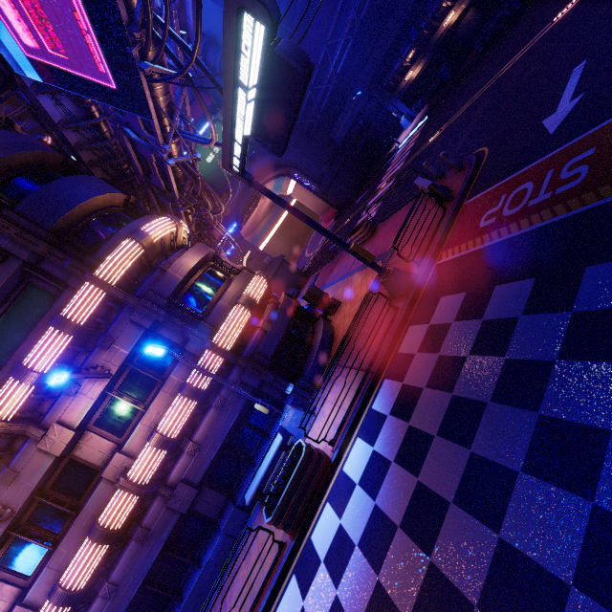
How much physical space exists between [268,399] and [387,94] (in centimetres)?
3116

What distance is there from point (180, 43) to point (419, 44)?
25.2m

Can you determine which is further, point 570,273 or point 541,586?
point 570,273

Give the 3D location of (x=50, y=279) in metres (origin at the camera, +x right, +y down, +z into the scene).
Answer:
(-9.45, -0.97, 11.30)

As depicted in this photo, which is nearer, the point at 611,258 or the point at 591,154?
the point at 611,258

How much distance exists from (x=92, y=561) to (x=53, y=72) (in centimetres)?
1566

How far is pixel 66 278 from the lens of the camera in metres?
11.4

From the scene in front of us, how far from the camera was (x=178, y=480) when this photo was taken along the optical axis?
36.9ft

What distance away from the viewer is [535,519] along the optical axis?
3.96 metres

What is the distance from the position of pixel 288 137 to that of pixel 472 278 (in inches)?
228

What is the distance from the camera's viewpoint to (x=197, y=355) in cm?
1180

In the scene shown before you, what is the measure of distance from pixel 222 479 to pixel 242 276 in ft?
28.0

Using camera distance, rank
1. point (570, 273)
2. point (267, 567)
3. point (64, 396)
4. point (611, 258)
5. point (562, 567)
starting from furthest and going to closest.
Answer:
1. point (64, 396)
2. point (267, 567)
3. point (570, 273)
4. point (611, 258)
5. point (562, 567)

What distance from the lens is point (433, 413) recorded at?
21.5ft

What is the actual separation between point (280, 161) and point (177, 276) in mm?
32097

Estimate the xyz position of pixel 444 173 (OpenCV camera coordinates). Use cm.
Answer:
(625, -599, 1384)

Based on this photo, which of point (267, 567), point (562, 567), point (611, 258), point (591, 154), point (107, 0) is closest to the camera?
point (562, 567)

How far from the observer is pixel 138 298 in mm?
11672

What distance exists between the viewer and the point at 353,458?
823cm

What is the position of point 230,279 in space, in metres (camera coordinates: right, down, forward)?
(-3.54, -1.24, 14.45)

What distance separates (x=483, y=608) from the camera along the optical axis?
394 centimetres

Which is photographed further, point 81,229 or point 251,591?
point 81,229

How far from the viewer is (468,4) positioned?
21.5 metres
